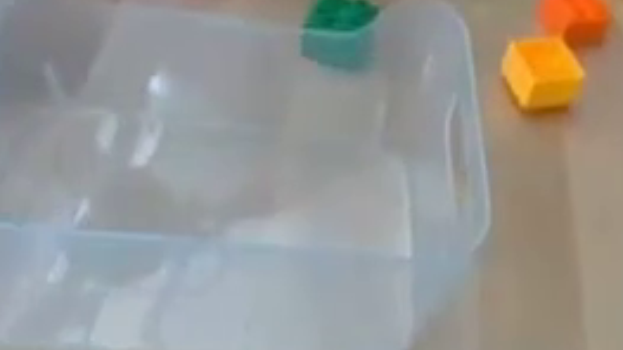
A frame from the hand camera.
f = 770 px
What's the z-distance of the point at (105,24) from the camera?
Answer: 416 mm
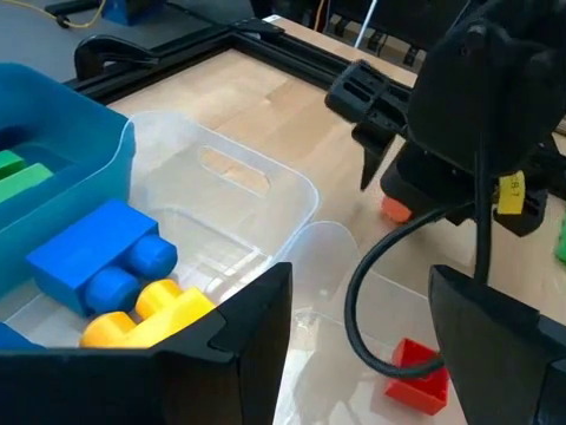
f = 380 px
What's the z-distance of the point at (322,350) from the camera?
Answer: 251 mm
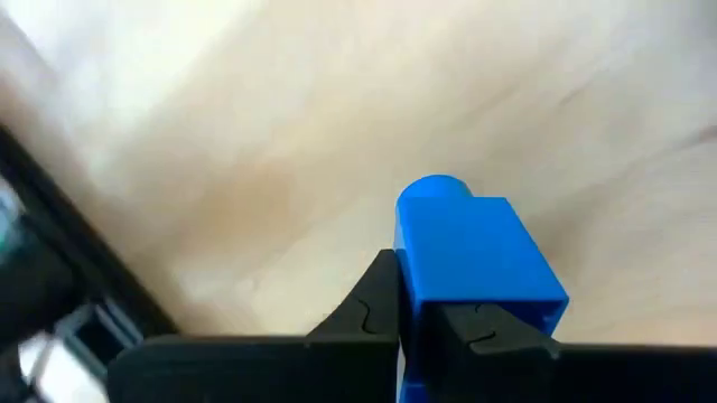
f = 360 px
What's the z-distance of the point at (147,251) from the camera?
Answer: 224 mm
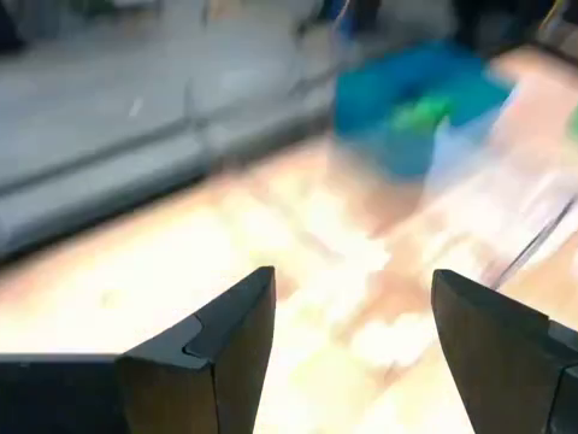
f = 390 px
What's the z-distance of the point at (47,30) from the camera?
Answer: 2656 mm
